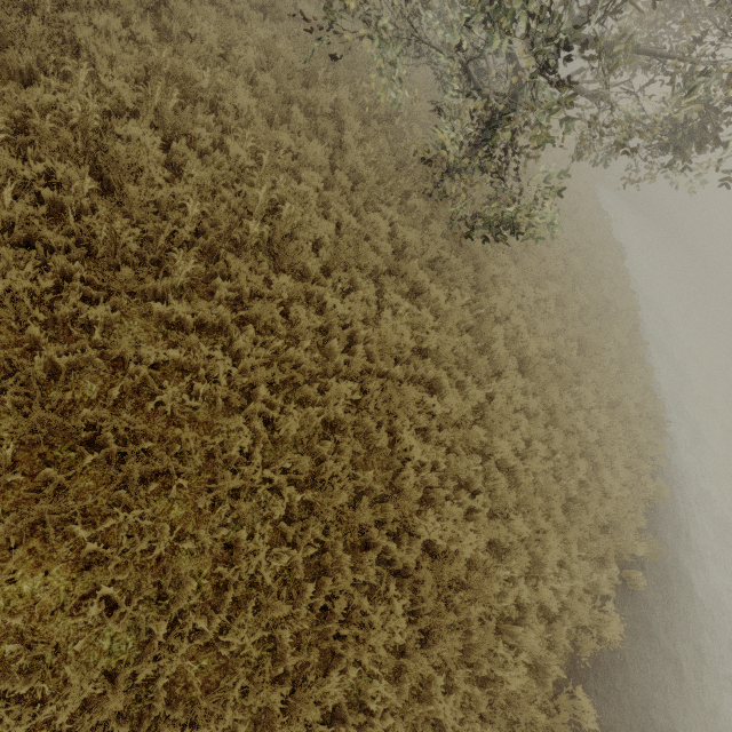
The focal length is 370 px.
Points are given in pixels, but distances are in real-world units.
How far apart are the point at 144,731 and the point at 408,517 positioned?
359cm

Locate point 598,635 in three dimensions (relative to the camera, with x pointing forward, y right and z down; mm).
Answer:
(7605, 4837, 5597)

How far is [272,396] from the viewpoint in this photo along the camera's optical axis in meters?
5.14

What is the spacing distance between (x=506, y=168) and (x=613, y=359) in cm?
1072

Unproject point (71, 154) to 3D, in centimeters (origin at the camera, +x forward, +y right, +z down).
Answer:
(477, -384, -275)

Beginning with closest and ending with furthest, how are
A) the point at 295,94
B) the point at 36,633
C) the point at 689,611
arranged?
the point at 36,633 < the point at 295,94 < the point at 689,611

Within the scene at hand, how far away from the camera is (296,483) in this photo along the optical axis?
5.13 m

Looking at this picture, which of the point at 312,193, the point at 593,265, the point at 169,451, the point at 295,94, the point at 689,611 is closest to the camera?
the point at 169,451

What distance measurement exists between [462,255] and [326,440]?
6958mm

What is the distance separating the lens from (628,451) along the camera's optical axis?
1122cm

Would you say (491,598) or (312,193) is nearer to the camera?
(491,598)

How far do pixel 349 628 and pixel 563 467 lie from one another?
6.35 m

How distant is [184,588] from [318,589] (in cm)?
164

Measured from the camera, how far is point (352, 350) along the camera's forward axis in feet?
21.7

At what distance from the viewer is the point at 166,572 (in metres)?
3.90

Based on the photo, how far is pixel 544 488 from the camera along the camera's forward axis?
8.12 meters

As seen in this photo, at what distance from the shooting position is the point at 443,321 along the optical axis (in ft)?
26.6

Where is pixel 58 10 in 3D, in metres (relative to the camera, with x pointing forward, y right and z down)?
(5.59, -4.69, -5.42)

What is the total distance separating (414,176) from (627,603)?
1219 cm

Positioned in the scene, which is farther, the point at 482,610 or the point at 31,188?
the point at 482,610

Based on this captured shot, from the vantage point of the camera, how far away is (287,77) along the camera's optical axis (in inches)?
330

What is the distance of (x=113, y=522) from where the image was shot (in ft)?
11.9
